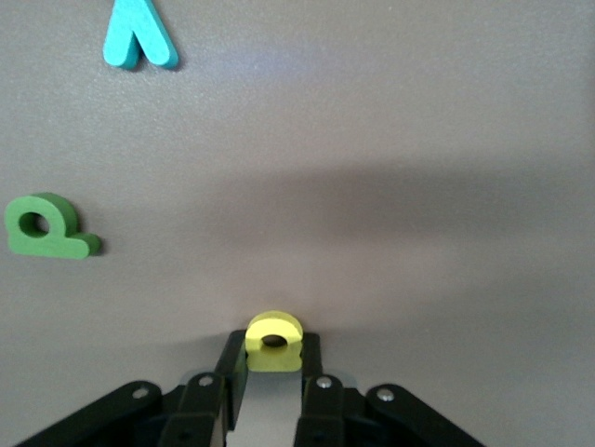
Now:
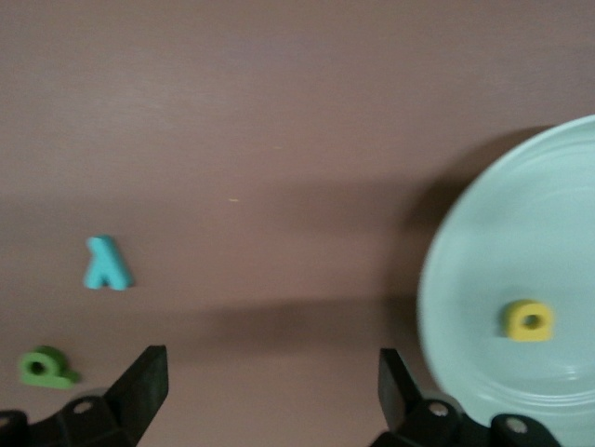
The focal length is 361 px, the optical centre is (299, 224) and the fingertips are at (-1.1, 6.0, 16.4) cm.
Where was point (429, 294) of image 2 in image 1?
out of view
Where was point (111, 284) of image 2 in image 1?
[147, 52]
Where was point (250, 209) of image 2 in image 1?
out of view
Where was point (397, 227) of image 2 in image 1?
out of view
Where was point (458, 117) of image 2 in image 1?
out of view
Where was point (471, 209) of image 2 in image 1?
out of view
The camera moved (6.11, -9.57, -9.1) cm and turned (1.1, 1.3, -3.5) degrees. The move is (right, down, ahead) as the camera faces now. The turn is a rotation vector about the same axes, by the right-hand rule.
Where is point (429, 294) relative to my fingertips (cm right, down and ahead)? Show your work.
Same point in image 1: out of view, so can't triangulate
Estimated depth ≈ 20.0 cm
Right of the camera = (x − centre x) × depth ÷ focal length = (429 − 299) × 20.0 ÷ 361 = 7.2 cm
Down from the camera = (y − centre y) × depth ÷ focal length = (294 − 224) × 20.0 ÷ 361 = 3.9 cm
Offset = (right, down, depth) − fingertips = (7.2, 3.9, 20.0) − (-1.1, 6.0, 16.4) = (8.3, -2.1, 3.6) cm
Between the fingers? no
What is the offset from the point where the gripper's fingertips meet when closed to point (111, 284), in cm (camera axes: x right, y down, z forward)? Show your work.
Same point in image 1: (147, 52)
Lens distortion: small
With the camera's turn undone = (147, 52) rotated by (-1.1, -1.3, 3.5) degrees = (149, 50)
Shift in y = 50 − 284 = -234 px
Pixels from centre = 50 − 224 = -174 px
Depth = (focal length × move down − pixels from centre × move ahead) ÷ shift = (361 × (-9.57) − (-174) × (-9.1)) ÷ (-234) = (-3454.77 − 1583.4) ÷ (-234) = -5038.17 ÷ (-234) = 21.5 cm
Right of the camera = (x − centre x) × depth ÷ focal length = (111 − 299) × 21.5 ÷ 361 = -11.2 cm
Down from the camera = (y − centre y) × depth ÷ focal length = (284 − 224) × 21.5 ÷ 361 = 3.6 cm
Offset = (right, down, depth) − fingertips = (-11.2, 3.6, 21.5) − (-1.1, 6.0, 16.4) = (-10.1, -2.4, 5.1) cm
Between the fingers? no
